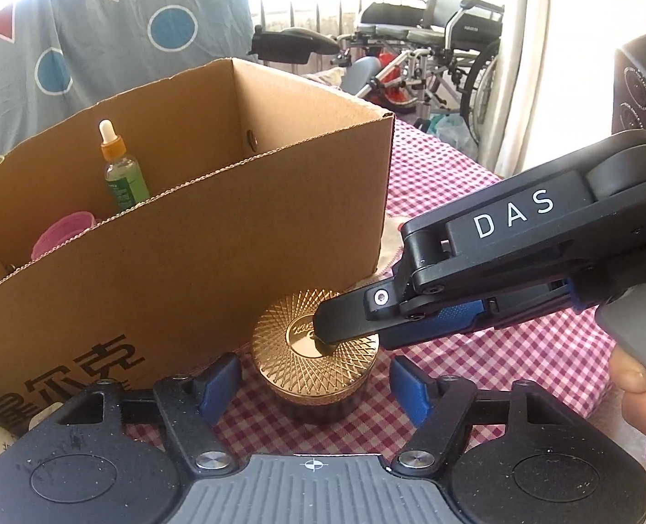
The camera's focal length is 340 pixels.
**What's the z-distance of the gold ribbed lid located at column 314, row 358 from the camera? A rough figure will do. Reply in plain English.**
Its depth is about 5 inches.

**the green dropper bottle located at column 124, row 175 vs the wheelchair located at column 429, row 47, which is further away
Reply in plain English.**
That would be the wheelchair.

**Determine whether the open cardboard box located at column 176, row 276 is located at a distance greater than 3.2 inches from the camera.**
Yes.

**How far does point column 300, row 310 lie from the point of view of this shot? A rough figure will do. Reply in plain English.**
It's roughly 6 inches from the lens.

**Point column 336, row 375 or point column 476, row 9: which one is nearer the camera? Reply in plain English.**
Pretty sure it's point column 336, row 375.

